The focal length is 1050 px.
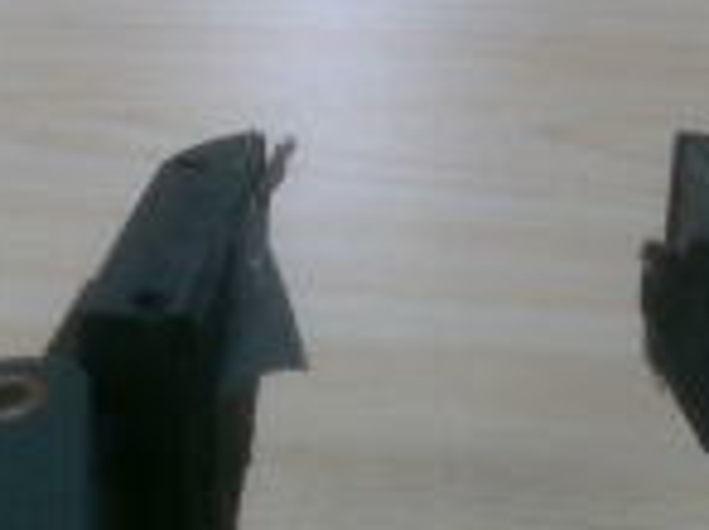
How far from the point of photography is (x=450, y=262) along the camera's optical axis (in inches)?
7.85

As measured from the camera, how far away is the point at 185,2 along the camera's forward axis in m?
0.271

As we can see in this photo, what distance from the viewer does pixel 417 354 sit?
18.3cm

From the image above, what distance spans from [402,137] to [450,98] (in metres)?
0.019

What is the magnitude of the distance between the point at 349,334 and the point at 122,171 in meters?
0.066

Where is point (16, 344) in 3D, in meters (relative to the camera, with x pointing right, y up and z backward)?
(-0.059, -0.013, -0.186)

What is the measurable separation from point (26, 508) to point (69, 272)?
144mm

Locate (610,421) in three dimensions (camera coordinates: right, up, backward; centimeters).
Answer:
(4.1, -2.5, -17.3)

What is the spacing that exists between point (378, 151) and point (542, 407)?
7.3 cm

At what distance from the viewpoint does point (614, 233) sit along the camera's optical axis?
0.672 ft

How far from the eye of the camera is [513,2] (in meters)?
0.269

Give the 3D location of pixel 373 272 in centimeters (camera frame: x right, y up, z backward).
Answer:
(0.4, -0.1, -19.8)

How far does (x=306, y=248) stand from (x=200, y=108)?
0.053 m

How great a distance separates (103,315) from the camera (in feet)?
0.237

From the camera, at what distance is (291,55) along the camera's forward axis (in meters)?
0.252

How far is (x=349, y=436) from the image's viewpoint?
0.563ft

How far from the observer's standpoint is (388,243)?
8.03 inches
